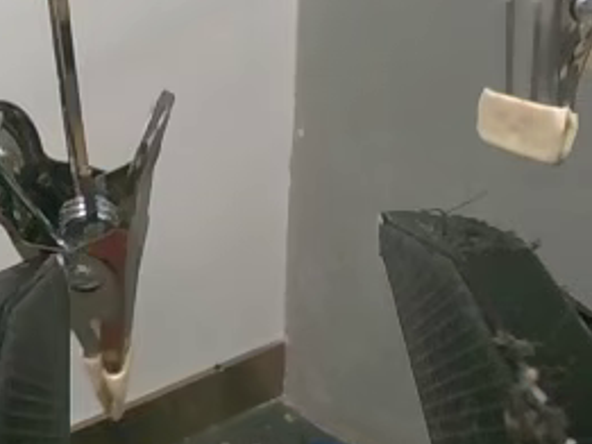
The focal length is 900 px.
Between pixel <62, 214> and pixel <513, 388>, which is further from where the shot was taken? It's pixel <62, 214>.
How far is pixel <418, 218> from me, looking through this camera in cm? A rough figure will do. Pixel <418, 218> sits about 10 cm away.
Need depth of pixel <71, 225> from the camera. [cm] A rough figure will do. 11 cm from the camera.
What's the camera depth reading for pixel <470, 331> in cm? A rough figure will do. Somewhere near 8 cm.
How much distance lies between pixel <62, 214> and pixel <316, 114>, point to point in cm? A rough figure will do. That's roughly 92 cm.
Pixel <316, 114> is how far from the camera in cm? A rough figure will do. 102 cm, roughly.
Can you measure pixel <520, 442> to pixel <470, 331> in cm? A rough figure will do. That's roughly 1 cm.
